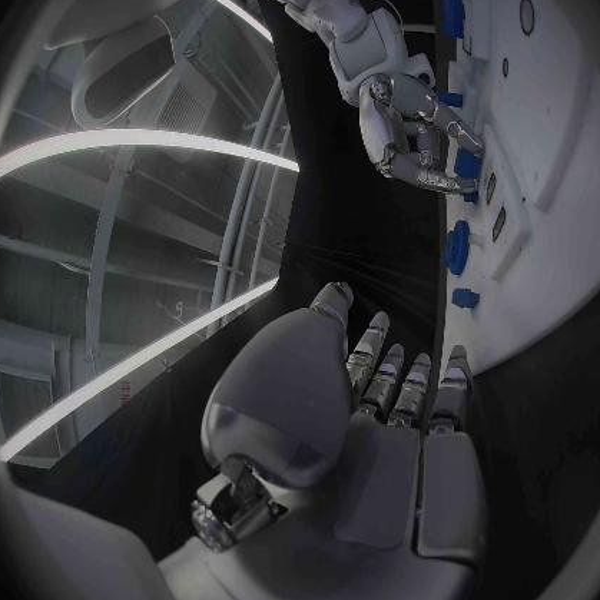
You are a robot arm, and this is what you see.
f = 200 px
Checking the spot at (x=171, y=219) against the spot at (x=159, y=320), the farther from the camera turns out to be the spot at (x=159, y=320).
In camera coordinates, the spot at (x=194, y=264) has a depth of 2.27 metres.
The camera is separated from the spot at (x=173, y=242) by 1.99 metres.
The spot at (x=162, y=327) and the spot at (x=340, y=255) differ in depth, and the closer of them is the spot at (x=340, y=255).
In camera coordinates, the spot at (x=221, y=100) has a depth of 2.01 metres.
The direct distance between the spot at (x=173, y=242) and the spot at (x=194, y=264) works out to 0.36 metres.
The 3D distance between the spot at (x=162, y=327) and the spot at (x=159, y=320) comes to 0.09 metres.
